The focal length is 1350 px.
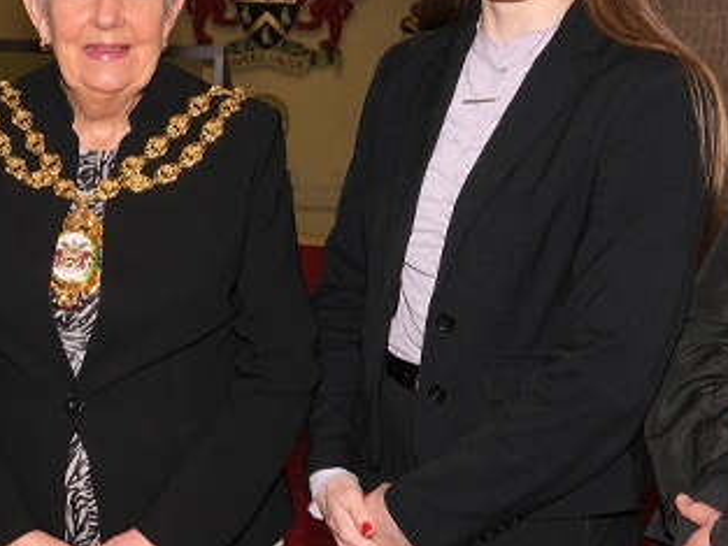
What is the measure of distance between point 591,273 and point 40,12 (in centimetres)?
90

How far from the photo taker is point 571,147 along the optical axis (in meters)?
1.93

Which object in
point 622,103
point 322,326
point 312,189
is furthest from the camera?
point 312,189

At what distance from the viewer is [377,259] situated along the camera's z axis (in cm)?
211

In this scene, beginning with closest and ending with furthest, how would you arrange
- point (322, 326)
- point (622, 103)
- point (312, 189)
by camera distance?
point (622, 103) < point (322, 326) < point (312, 189)

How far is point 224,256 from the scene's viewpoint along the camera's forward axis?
2.07 meters

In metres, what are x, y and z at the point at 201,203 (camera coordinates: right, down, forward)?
(-0.25, -0.11, 2.05)

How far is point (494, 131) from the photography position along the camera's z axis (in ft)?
6.54

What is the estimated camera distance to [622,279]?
191 centimetres

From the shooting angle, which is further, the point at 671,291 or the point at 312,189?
the point at 312,189

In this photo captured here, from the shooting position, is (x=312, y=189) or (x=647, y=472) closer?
(x=647, y=472)

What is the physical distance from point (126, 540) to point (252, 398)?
0.29 metres

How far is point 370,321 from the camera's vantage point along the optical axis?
82.9 inches

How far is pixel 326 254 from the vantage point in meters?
2.39

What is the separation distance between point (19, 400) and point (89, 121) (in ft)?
1.48

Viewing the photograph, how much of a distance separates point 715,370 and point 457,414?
37cm

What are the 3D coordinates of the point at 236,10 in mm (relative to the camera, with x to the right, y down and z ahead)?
(-1262, -2568, 13224)

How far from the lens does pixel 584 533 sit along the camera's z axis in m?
1.99

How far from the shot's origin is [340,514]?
6.76ft

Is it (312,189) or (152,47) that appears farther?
(312,189)

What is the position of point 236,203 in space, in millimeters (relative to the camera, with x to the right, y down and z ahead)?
(-198, -107, 2077)

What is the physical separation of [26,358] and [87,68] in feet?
1.47

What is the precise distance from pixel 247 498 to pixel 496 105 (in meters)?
0.69
